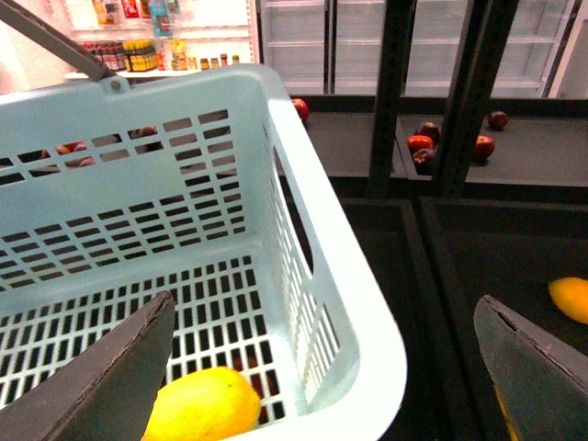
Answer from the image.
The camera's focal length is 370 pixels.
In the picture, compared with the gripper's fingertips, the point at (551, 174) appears higher.
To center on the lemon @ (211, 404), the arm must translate left.
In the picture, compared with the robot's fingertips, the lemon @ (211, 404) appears lower.
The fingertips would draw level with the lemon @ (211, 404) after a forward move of 3 in.
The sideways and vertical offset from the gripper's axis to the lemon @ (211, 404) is 3 in left and 6 in down.
